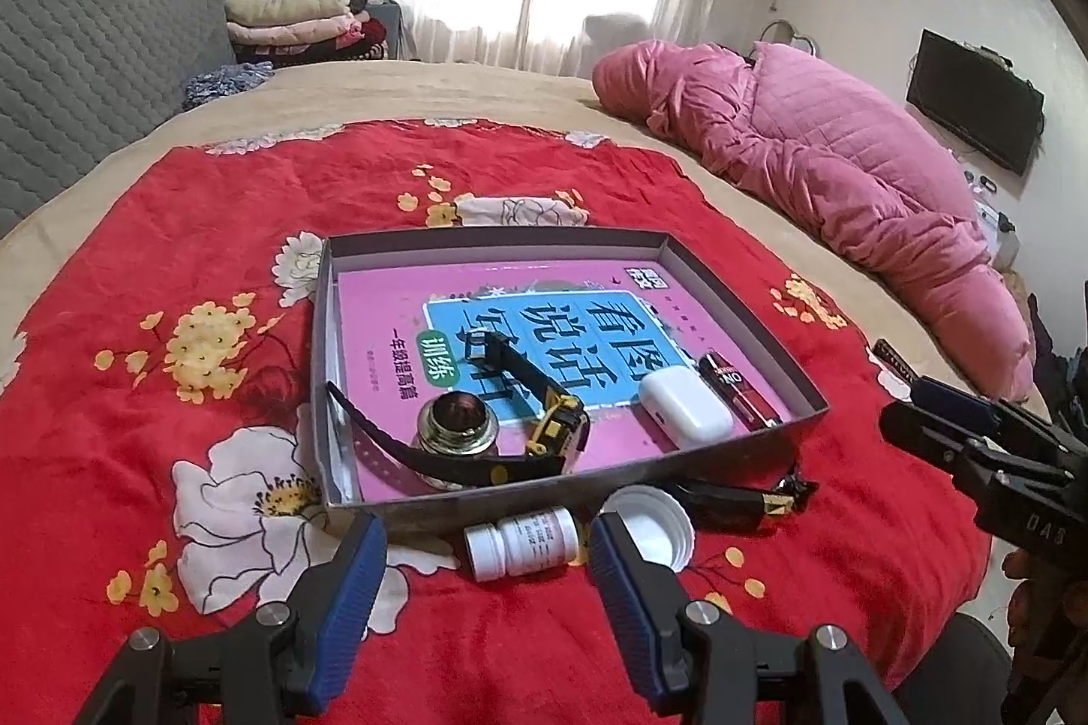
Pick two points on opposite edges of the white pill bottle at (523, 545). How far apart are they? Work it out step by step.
Physical size: about 2.6 cm
Opposite edges: (517, 515), (529, 574)
Size in the image = sqrt((529 - 517)^2 + (574 - 515)^2) = 60 px
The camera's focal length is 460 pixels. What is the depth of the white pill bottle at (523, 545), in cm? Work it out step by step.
Distance from the camera = focal length * physical size / size in the image = 460 * 2.6 / 60 = 19.9 cm
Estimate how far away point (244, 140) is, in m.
0.549
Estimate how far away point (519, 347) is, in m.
0.291
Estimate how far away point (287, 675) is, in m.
0.063
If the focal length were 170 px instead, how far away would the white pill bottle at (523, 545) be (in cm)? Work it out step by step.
Distance from the camera = focal length * physical size / size in the image = 170 * 2.6 / 60 = 7.4 cm
